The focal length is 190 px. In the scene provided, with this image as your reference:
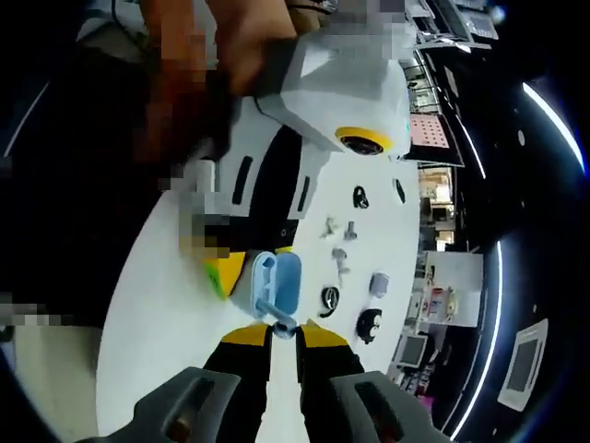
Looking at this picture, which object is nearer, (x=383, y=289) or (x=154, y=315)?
(x=154, y=315)

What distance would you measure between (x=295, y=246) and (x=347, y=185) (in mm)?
150

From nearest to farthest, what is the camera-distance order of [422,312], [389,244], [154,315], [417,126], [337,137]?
[337,137]
[154,315]
[389,244]
[417,126]
[422,312]

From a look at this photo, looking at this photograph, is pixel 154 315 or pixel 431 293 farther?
pixel 431 293

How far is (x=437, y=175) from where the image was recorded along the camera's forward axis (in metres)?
4.383

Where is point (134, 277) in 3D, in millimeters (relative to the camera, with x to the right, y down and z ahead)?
(-100, 28, 95)

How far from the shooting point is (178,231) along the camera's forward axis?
11.9 cm

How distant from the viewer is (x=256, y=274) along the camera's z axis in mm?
123

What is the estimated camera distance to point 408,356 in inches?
68.38

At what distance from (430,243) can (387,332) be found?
514.8 centimetres

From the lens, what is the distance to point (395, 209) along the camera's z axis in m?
0.526

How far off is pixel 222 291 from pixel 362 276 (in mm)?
286

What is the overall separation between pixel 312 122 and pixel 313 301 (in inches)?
8.04

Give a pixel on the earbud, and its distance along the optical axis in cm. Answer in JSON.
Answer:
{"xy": [278, 316], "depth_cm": 12.0}

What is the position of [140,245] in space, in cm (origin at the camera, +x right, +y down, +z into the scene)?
(-9.5, 0.7, 9.9)

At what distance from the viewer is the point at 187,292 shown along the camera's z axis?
123 mm

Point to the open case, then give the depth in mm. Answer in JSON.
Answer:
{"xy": [275, 281], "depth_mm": 139}

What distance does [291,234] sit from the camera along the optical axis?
0.149 m

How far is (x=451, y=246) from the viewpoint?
12.985 ft
